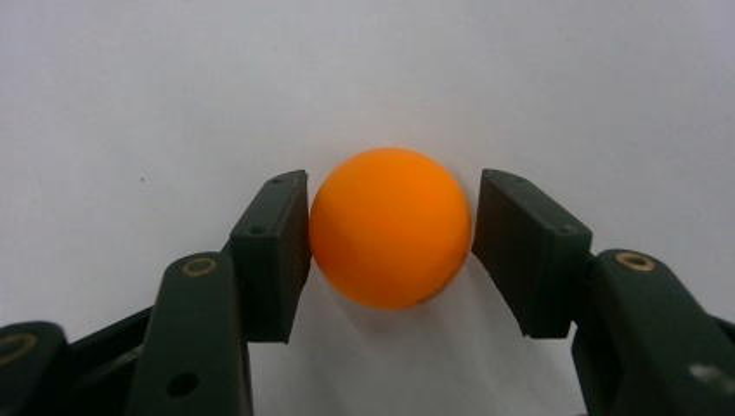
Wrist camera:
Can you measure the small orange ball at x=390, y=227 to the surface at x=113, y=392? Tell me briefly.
Close to 2.4in.
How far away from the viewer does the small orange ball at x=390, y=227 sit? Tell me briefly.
About 3.4in.
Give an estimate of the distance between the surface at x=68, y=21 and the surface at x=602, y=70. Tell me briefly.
Roughly 6.9in in a straight line.
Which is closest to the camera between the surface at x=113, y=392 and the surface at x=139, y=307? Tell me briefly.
the surface at x=113, y=392
